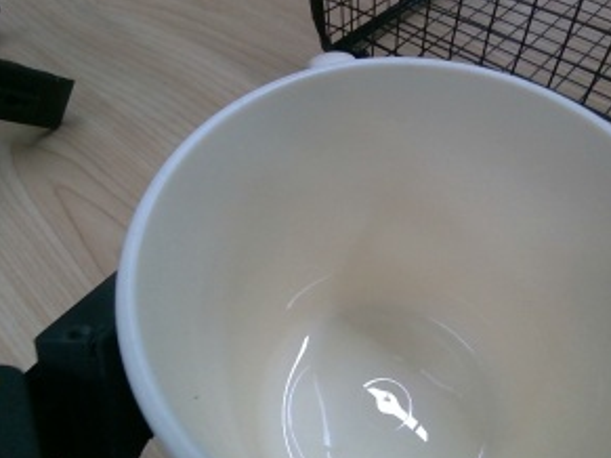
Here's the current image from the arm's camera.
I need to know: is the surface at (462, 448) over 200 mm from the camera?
nope
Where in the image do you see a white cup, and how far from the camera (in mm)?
(427, 286), 119 mm
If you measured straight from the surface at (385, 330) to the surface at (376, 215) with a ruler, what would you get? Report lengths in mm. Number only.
39
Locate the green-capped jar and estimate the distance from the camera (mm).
not in the image
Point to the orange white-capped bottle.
orange white-capped bottle not found
